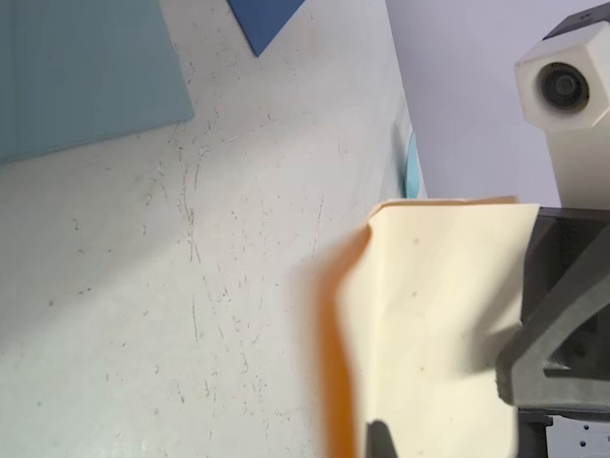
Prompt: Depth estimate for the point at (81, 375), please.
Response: 17.3cm.

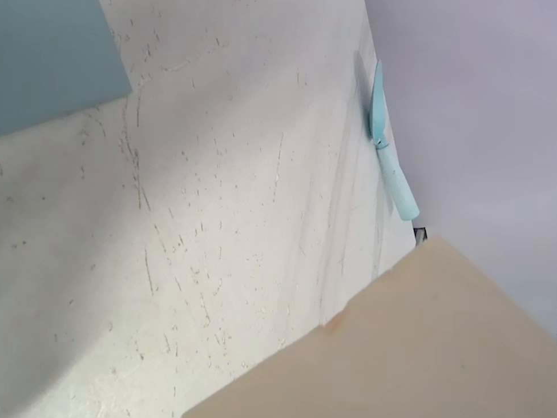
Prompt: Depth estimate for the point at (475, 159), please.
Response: 65.0cm.

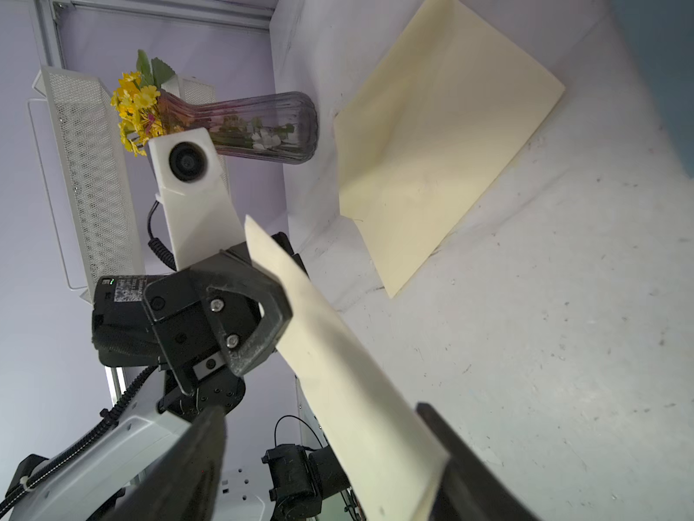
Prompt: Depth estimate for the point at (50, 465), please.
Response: 27.2cm.

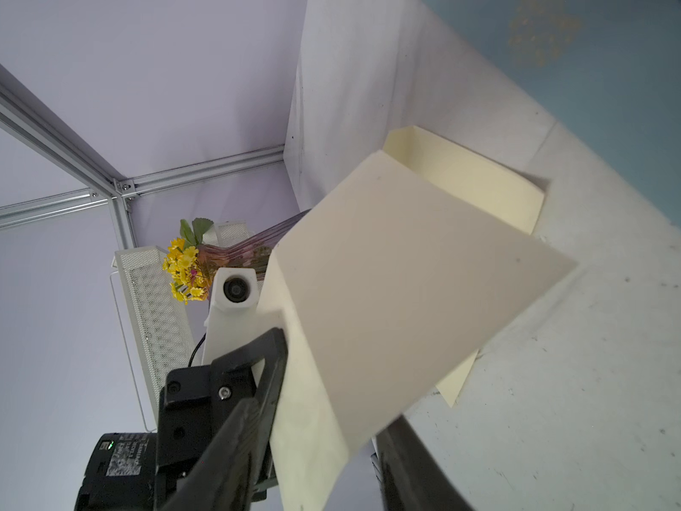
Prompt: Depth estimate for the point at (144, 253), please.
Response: 49.2cm.

